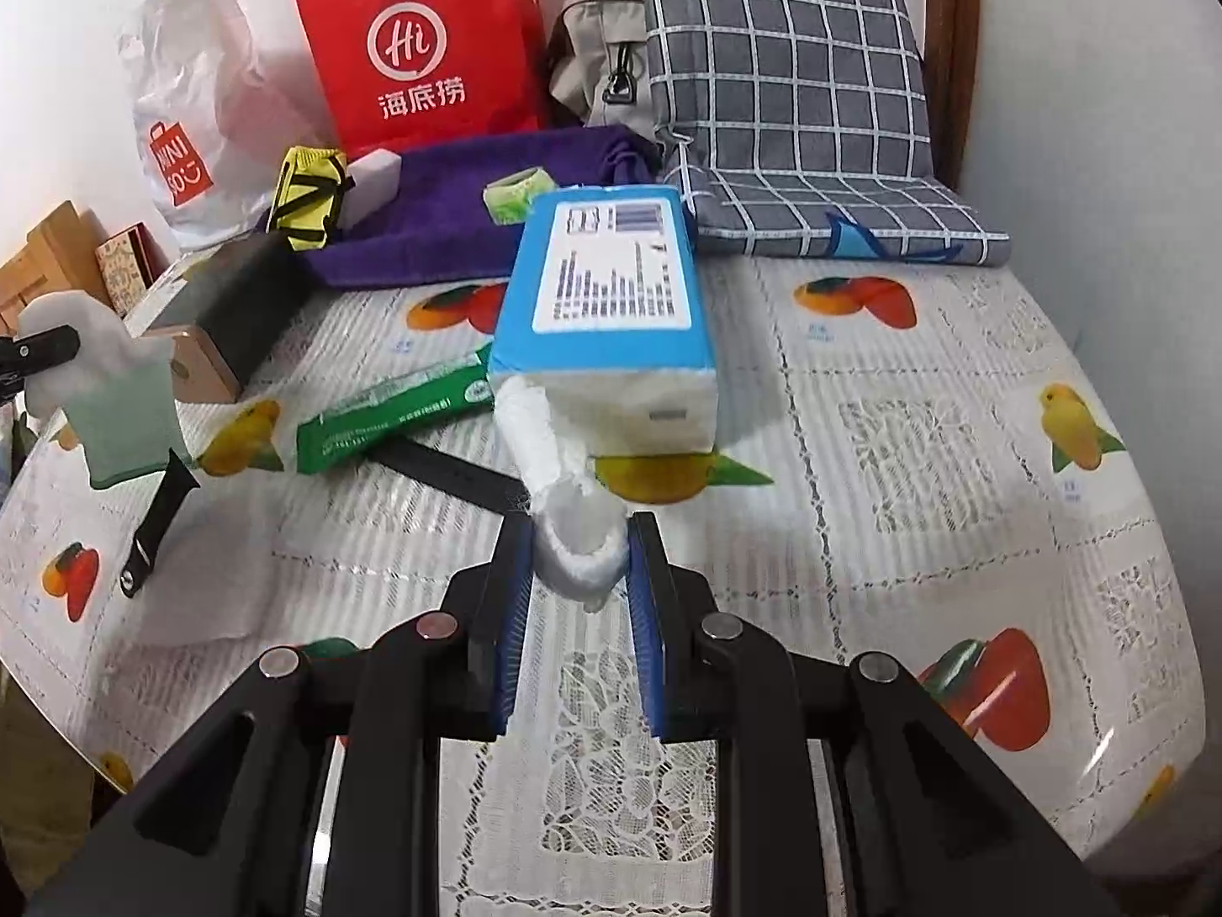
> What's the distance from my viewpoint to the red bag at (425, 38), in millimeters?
399 millimeters
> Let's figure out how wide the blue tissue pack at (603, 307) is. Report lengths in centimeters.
8.5 centimeters
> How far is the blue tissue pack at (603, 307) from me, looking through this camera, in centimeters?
21.2 centimeters
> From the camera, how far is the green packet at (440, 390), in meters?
0.264 meters
